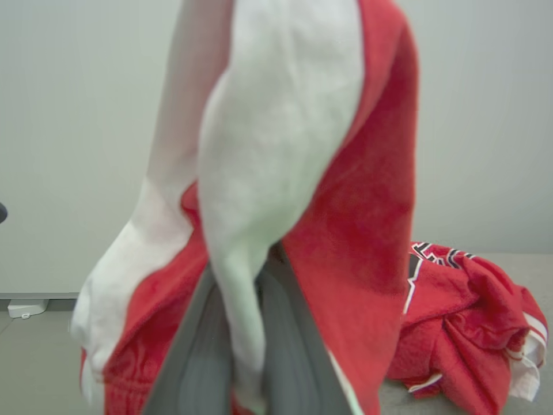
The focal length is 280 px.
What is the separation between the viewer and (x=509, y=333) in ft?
0.745

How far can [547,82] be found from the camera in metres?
0.738

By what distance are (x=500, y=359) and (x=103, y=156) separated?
0.736m

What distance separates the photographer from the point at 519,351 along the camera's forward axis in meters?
0.232

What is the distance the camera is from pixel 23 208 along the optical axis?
24.50 inches

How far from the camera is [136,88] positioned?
0.579m

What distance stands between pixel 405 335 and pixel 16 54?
811mm

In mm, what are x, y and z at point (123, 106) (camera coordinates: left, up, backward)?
(336, 221, -586)

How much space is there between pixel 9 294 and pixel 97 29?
0.729 m

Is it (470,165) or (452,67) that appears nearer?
(452,67)

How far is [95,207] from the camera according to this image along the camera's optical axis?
2.152 ft

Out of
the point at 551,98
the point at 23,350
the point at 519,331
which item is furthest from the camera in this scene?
the point at 551,98

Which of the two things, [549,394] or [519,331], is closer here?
[519,331]

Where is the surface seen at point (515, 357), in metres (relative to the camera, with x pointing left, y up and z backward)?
(-0.193, -0.121, -0.235)

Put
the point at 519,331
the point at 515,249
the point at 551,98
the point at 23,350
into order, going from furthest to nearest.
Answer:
the point at 515,249
the point at 551,98
the point at 23,350
the point at 519,331

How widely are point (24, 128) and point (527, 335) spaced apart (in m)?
0.869

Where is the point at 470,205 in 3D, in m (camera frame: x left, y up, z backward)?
(-0.556, 0.006, -0.850)

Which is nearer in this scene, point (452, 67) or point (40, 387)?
point (40, 387)

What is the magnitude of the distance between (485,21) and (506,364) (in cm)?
74.7

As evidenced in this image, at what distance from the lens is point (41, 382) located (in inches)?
22.21

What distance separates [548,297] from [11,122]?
1.024 m

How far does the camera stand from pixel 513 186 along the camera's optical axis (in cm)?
84.8

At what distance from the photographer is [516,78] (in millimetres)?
720
